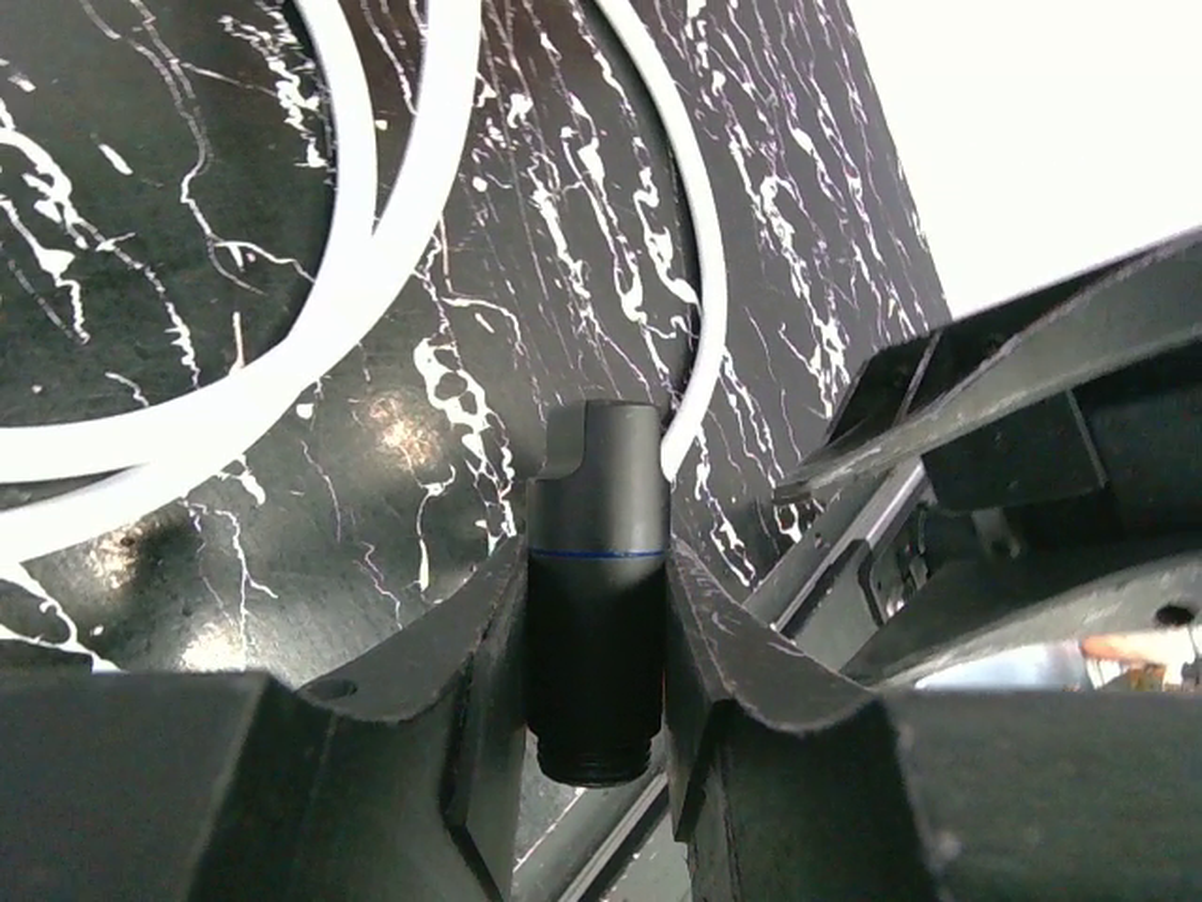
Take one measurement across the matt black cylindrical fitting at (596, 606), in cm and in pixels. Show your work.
Real size ≈ 6.2 cm
Endpoints: (593, 784), (600, 403)
Apparent size = sqrt((600 - 593)^2 + (784 - 403)^2) = 381 px
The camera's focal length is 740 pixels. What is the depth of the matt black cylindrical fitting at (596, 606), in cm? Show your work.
Depth = focal length * real size / apparent size = 740 * 6.2 / 381 = 12.0 cm
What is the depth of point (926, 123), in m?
0.703
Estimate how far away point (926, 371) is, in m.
0.214
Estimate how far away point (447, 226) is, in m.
0.312
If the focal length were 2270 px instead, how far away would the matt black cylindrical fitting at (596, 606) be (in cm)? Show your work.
Depth = focal length * real size / apparent size = 2270 * 6.2 / 381 = 36.9 cm
